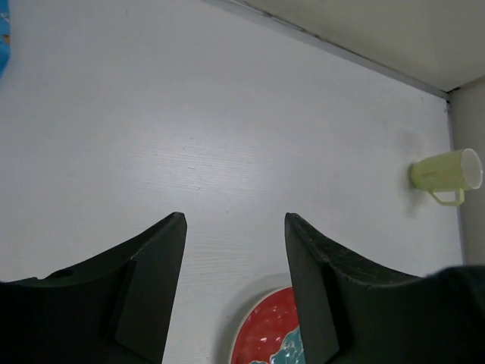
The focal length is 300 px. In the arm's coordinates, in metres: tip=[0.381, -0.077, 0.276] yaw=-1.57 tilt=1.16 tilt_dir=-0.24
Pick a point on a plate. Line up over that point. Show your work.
Plate: at (268, 339)
Going straight down, the gripper lands at: (143, 237)
Gap right in the picture ≈ 0.180 m
Gap up in the picture ≈ -0.141 m
Picture right, in the arm's axes = (cos(yaw), sin(yaw)) = (cos(-1.57), sin(-1.57)) = (0.001, -1.000)
Picture up, in the arm's axes = (-sin(yaw), cos(yaw)) = (1.000, 0.001)
Move = gap right × picture right + gap up × picture up = 0.180 × (0.001, -1.000) + (-0.141) × (1.000, 0.001) = (-0.141, -0.180) m
New position = tip + move = (0.381, -0.077) + (-0.141, -0.180) = (0.240, -0.257) m
Distance to move = √((-0.141)² + (-0.180)²) = 0.229 m
Lined up already (within 0.02 m)? 0.229 ≥ 0.02, so no
